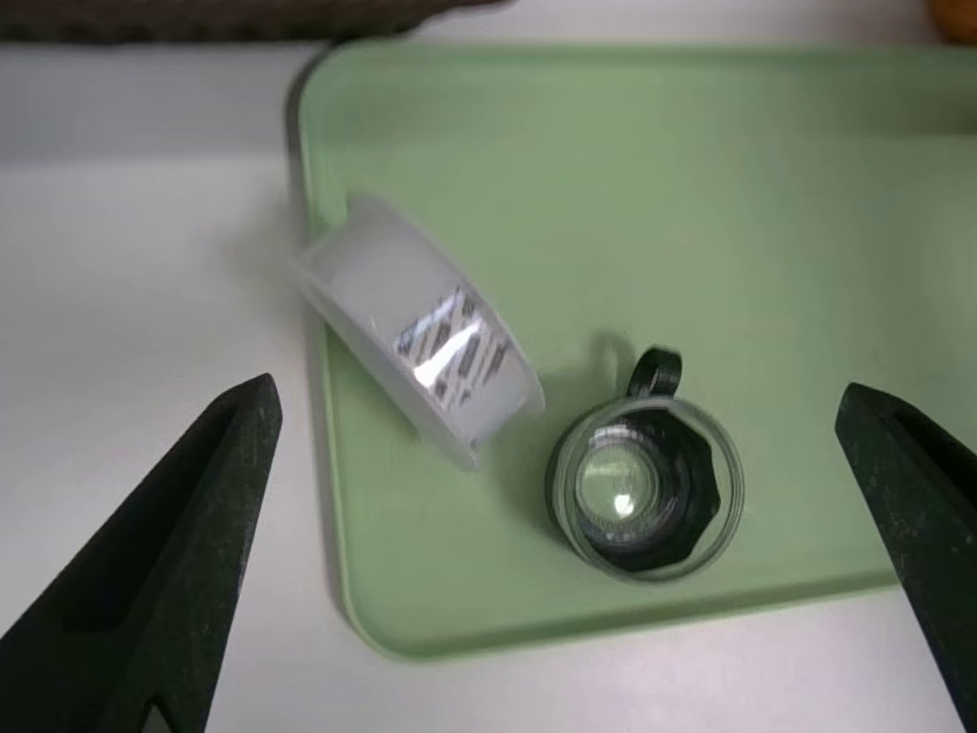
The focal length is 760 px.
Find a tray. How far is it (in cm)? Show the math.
Pixel: (802, 233)
Endpoints: (657, 48), (721, 615)
Size in the image = √((721 − 657)² + (615 − 48)²) = 571 px
Actual size ≈ 27.3 cm
Distance from the camera = focal length × actual size / size in the image = 760 × 27.3 / 571 = 36.3 cm
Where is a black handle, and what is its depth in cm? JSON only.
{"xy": [656, 374], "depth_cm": 32.2}
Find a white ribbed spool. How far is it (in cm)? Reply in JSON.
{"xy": [422, 332], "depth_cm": 23.6}
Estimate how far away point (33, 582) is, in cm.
30.1
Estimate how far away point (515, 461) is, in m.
0.340
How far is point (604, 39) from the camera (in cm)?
35.9
